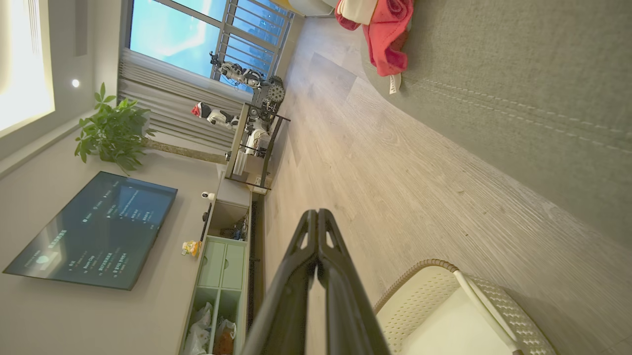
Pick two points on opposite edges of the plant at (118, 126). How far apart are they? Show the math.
Actual span ≈ 89.4 cm
Edges: (101, 160), (132, 99)
Span in the image = √((132 − 101)² + (160 − 99)²) = 68 px
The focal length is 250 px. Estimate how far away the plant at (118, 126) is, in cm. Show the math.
Distance from the camera = focal length × actual span / span in the image = 250 × 89.4 / 68 = 328.7 cm
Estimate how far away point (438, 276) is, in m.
0.45
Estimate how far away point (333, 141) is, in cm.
133.6
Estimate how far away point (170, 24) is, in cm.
332.0
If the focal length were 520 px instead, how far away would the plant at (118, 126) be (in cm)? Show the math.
Distance from the camera = focal length × actual span / span in the image = 520 × 89.4 / 68 = 683.6 cm
